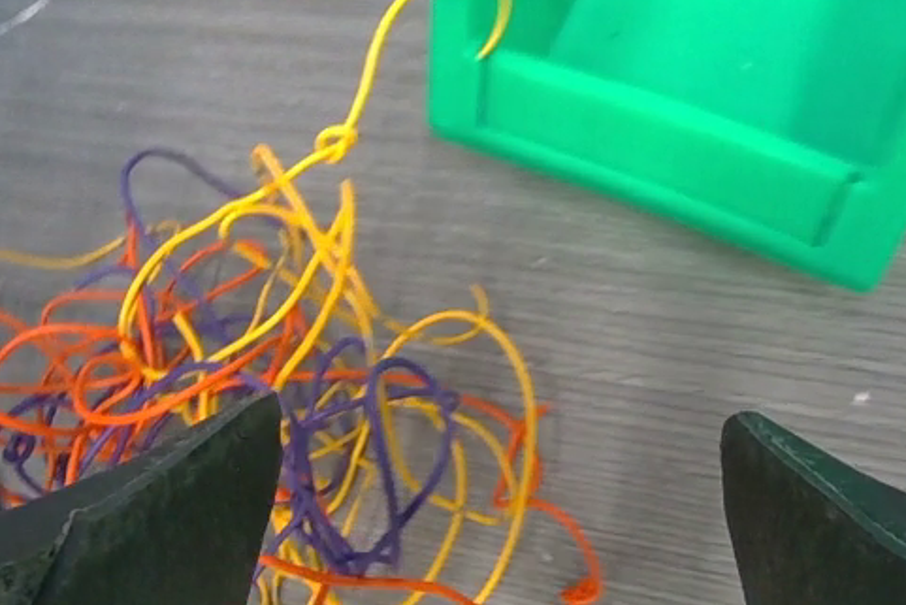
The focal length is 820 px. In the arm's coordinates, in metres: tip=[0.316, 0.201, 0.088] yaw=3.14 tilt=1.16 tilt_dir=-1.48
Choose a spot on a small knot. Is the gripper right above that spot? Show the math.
Small knot: pixel (582, 592)
Spot straight below the gripper: (560, 468)
Offset right in the picture ≈ 0.005 m
Offset up in the picture ≈ -0.032 m
Picture right, in the arm's axes = (cos(yaw), sin(yaw)) = (cos(3.14), sin(3.14)) = (-1.000, 0.002)
Picture up, in the arm's axes = (-sin(yaw), cos(yaw)) = (-0.002, -1.000)
Move = offset right * picture right + offset up * picture up = 0.005 * (-1.000, 0.002) + (-0.032) * (-0.002, -1.000) = (-0.005, 0.032) m
Goal = tip + move = (0.316, 0.201) + (-0.005, 0.032) = (0.311, 0.233) m
Length of the move = sqrt((-0.005)^2 + 0.032^2) = 0.032 m
Lined up (within 0.02 m)? 0.032 >= 0.02, so no
